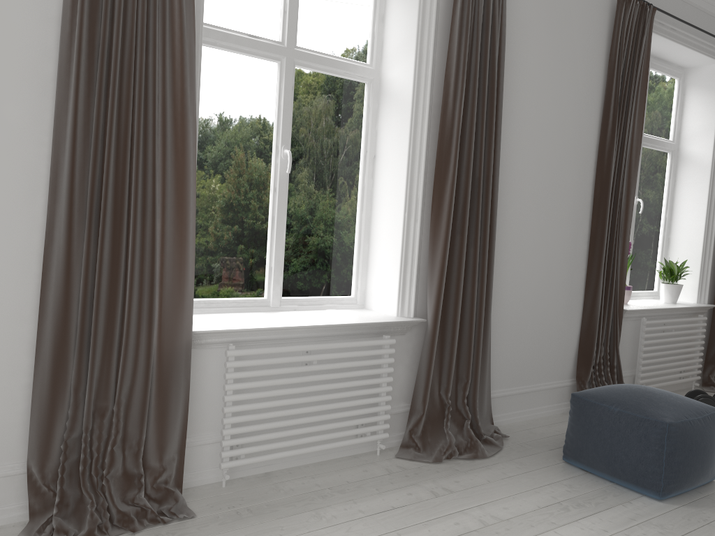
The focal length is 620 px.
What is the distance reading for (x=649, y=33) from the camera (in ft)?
13.4

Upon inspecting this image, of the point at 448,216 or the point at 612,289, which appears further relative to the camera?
the point at 612,289

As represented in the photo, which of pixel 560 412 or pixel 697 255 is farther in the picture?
pixel 697 255

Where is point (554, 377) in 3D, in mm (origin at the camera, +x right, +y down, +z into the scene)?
(1269, 706, 3998)

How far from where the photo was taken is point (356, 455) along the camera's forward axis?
3077 mm

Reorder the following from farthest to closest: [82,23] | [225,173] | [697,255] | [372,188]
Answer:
[697,255]
[372,188]
[225,173]
[82,23]

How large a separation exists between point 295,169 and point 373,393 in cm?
121

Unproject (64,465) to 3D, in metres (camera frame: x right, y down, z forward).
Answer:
(-1.05, 0.70, 2.21)

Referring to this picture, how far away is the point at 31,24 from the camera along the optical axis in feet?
6.93

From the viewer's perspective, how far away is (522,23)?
351 centimetres

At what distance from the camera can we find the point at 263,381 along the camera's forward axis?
2.65 meters

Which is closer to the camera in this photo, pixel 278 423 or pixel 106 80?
pixel 106 80

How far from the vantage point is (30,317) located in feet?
7.22

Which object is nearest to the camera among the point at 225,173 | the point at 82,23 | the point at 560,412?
the point at 82,23

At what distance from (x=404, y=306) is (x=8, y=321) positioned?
5.97 ft

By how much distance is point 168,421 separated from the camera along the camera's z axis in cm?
236

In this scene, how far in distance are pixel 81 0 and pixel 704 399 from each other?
13.6ft

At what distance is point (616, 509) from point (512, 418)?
113 cm

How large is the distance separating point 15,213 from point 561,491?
8.25 ft

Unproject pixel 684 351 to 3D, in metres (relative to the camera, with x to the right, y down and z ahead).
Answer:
(2.50, 0.64, 4.73)

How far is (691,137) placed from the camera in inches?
201

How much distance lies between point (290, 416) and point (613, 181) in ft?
8.67

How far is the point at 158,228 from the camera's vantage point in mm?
2298
